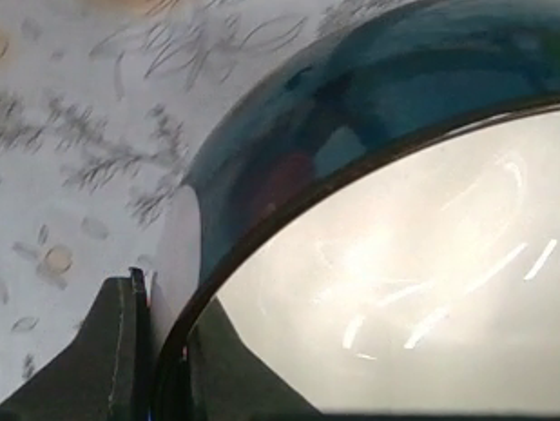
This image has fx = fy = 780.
Operator: Does this frame include the blue bowl?
Robot: yes
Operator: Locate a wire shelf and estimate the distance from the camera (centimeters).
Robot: not in frame
